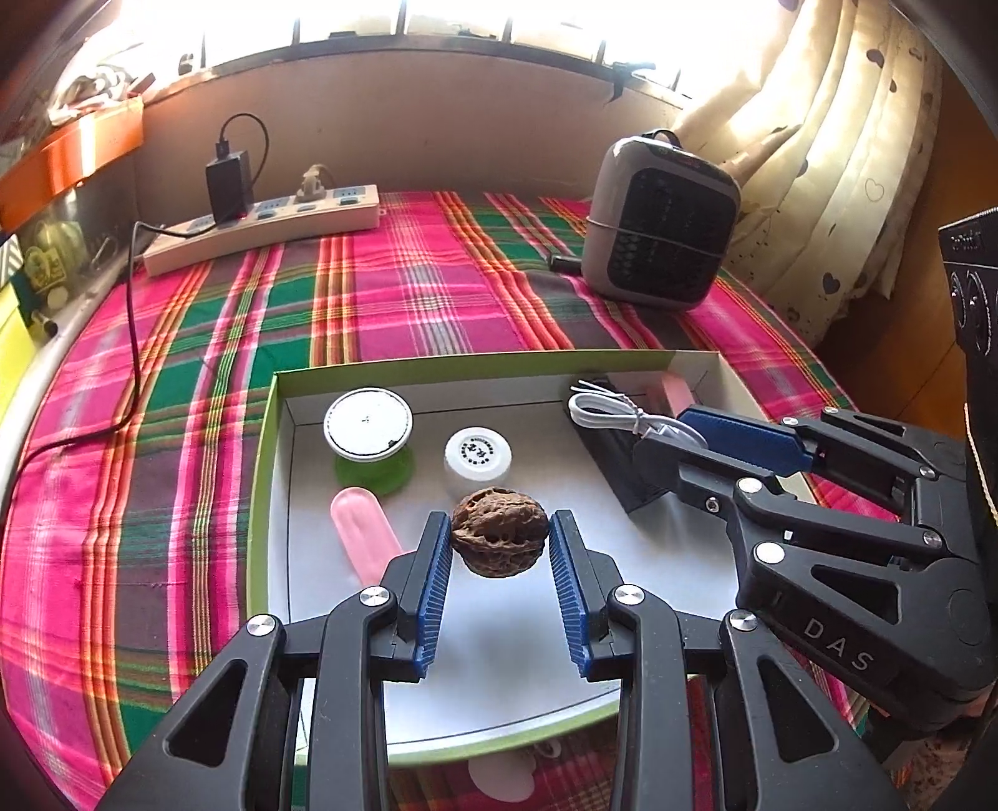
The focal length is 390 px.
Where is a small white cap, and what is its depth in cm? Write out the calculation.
Pixel: (476, 454)
Edges: (444, 469), (509, 447)
Span in the image = √((509 − 444)² + (469 − 447)²) = 69 px
True span ≈ 2.8 cm
Depth = focal length × true span / span in the image = 390 × 2.8 / 69 = 15.8 cm
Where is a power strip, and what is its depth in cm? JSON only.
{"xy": [344, 209], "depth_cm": 29.3}
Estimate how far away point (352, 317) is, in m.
0.225
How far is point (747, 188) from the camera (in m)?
0.450
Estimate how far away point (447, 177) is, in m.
0.448
